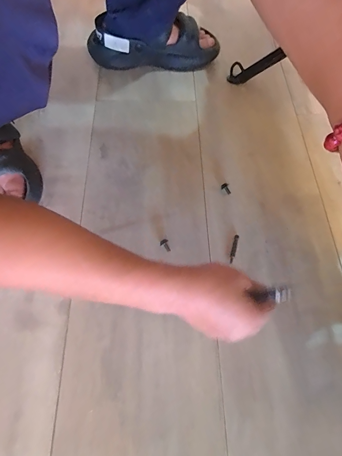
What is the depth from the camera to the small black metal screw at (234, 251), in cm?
41.7
